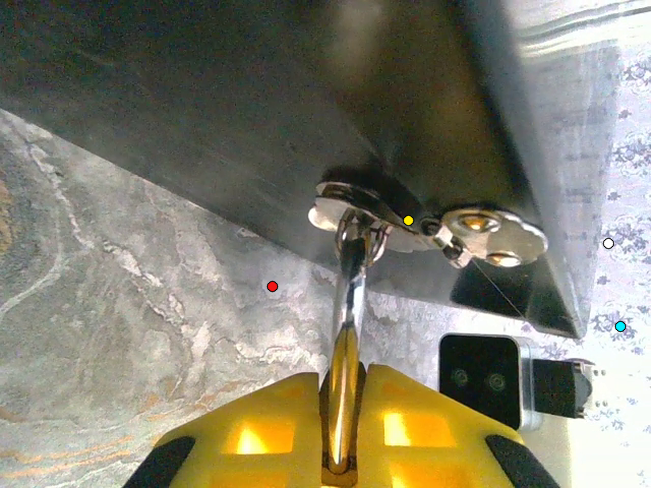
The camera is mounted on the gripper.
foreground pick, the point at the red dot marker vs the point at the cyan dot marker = the point at the red dot marker
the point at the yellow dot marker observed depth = 8 centimeters
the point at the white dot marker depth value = 53 centimeters
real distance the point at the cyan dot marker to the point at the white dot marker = 11 centimeters
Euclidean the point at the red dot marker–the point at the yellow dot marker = 7 centimeters
